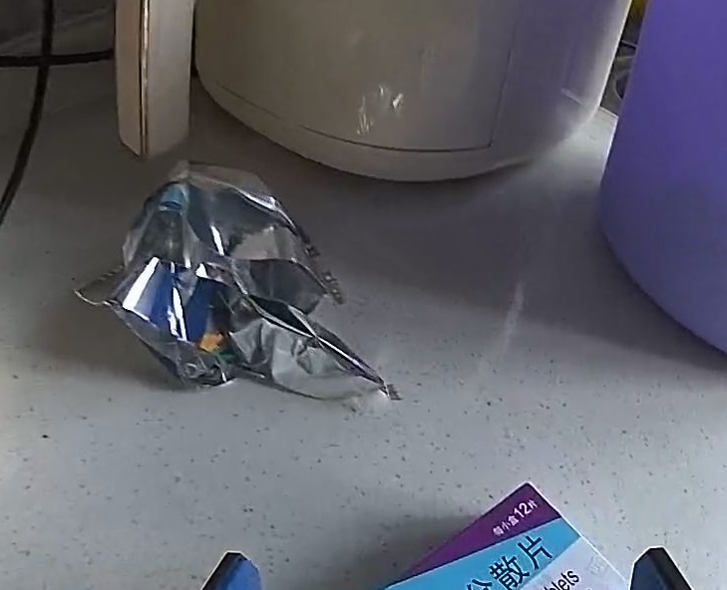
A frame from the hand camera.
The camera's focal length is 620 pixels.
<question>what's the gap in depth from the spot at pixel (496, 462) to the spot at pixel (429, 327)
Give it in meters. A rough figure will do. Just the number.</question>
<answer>0.04</answer>
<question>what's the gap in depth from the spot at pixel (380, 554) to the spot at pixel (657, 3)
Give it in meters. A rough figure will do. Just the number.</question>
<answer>0.04</answer>
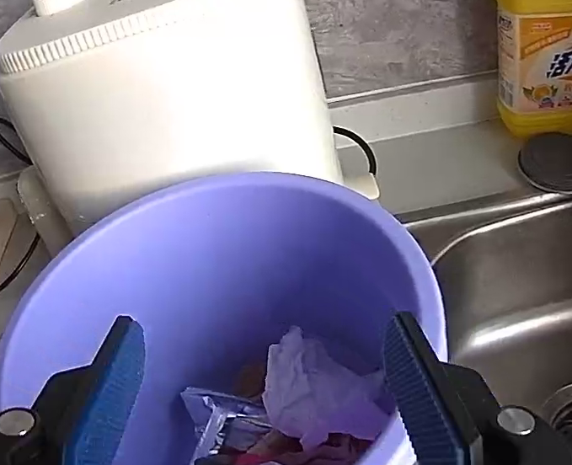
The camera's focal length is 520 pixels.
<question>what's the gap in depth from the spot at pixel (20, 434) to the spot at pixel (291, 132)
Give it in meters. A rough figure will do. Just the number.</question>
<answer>0.22</answer>
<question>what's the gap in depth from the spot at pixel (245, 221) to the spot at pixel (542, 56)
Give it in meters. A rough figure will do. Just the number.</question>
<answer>0.13</answer>
